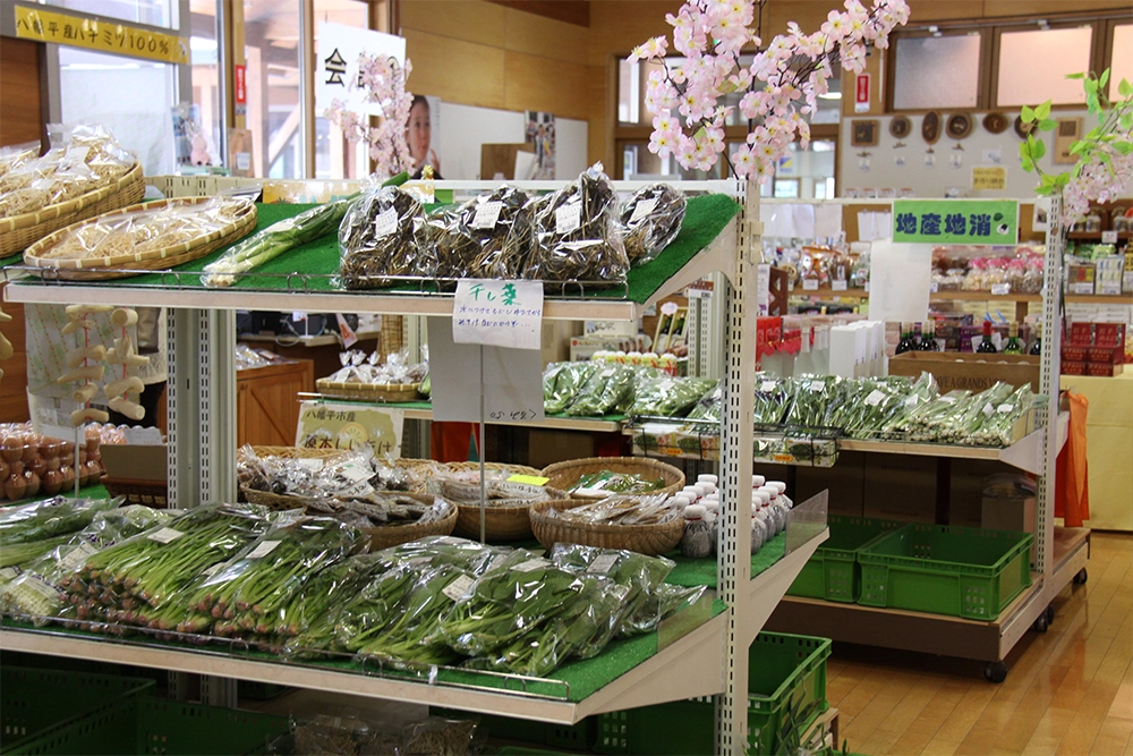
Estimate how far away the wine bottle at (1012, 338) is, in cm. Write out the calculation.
Endpoints: (1013, 322), (1013, 354)
Real size ≈ 17.3 cm
Apparent size = 354 − 322 = 32 px
Focal length ≈ 1180 px
Distance = focal length × real size / apparent size = 1180 × 17.3 / 32 = 637.9 cm
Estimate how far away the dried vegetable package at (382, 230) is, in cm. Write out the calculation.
Endpoints: (383, 186), (382, 287)
Real size ≈ 19.9 cm
Apparent size = √((383 − 382)² + (287 − 186)²) = 101 px
Distance = focal length × real size / apparent size = 1180 × 19.9 / 101 = 232.5 cm
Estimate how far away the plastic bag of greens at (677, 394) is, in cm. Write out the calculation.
Endpoints: (637, 385), (715, 385)
Real size ≈ 34.0 cm
Apparent size = 715 − 637 = 78 px
Distance = focal length × real size / apparent size = 1180 × 34.0 / 78 = 514.4 cm
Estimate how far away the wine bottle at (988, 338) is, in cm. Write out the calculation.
Endpoints: (987, 319), (987, 353)
Real size ≈ 17.9 cm
Apparent size = 353 − 319 = 34 px
Distance = focal length × real size / apparent size = 1180 × 17.9 / 34 = 621.2 cm
